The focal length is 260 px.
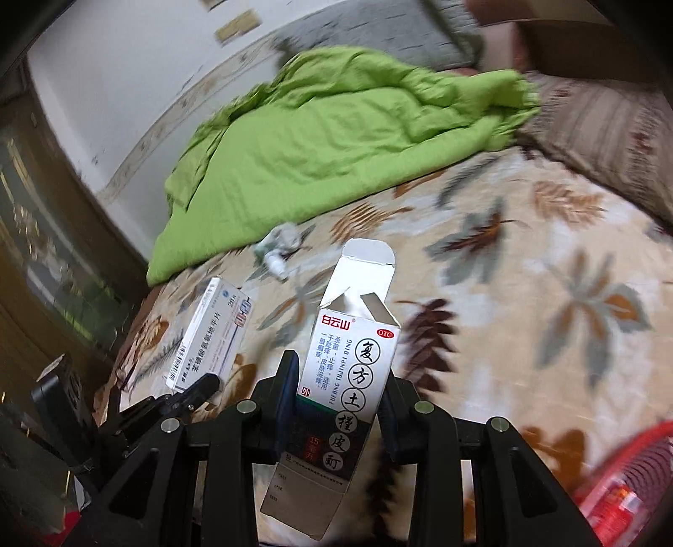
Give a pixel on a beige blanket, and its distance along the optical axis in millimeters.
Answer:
[525, 294], 200 millimeters

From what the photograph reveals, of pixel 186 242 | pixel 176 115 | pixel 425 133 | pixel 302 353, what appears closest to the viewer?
pixel 302 353

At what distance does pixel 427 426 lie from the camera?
0.220ft

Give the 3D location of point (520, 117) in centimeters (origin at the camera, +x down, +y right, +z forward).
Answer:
(-37.1, 40.4, 34.3)

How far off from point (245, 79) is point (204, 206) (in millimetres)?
535

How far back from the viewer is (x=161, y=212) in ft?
3.365

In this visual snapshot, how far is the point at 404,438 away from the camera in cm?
6.8

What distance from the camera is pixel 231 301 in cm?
22.3

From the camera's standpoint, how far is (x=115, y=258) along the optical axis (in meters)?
0.943

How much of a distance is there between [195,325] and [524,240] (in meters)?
0.356

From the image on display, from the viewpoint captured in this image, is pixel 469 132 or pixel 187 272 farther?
pixel 187 272

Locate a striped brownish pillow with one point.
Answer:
(601, 126)

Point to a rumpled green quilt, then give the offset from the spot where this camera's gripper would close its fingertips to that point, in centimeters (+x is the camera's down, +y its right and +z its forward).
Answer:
(336, 139), offset (-40.6, 1.1, 42.5)

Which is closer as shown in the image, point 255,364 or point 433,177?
point 255,364

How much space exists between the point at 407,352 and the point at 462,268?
0.398 ft

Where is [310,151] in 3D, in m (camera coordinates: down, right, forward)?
(-0.341, -0.052, 0.566)

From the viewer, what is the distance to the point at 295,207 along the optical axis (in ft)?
1.825

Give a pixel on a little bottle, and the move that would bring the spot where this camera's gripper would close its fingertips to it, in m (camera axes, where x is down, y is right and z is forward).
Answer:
(277, 248), offset (-0.116, -0.105, 0.349)

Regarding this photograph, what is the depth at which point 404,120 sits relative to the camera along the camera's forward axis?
50.5cm

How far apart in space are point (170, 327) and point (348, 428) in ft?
1.917

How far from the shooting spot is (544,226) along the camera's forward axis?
0.772 ft
